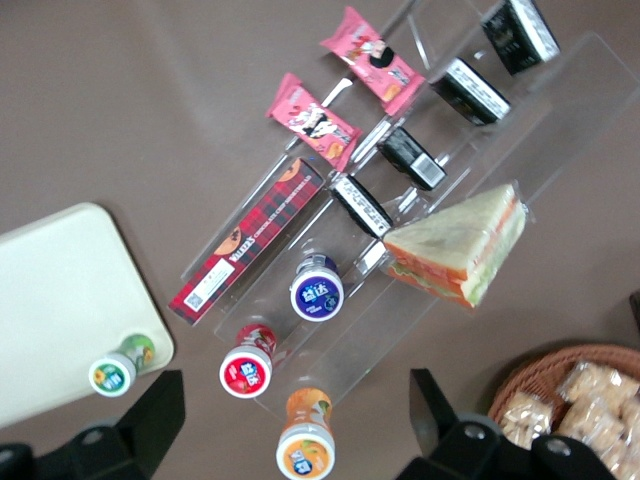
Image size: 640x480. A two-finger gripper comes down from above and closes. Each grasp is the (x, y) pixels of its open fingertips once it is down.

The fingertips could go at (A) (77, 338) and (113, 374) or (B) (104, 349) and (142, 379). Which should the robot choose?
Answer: B

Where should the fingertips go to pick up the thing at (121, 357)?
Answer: [[100, 348], [142, 384]]

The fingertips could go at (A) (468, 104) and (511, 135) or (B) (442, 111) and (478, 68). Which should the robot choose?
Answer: B

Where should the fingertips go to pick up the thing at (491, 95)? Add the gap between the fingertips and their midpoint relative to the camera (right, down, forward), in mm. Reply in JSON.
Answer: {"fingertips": [[448, 126], [488, 68]], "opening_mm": 72, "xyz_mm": [154, -153, 411]}

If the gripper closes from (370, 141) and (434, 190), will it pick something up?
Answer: No

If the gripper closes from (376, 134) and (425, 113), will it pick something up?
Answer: No

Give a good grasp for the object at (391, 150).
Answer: [[391, 177], [425, 142]]

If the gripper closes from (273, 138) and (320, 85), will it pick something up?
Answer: Yes

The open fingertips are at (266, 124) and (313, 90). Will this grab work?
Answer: Yes

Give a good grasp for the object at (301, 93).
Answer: [[281, 137], [324, 96]]

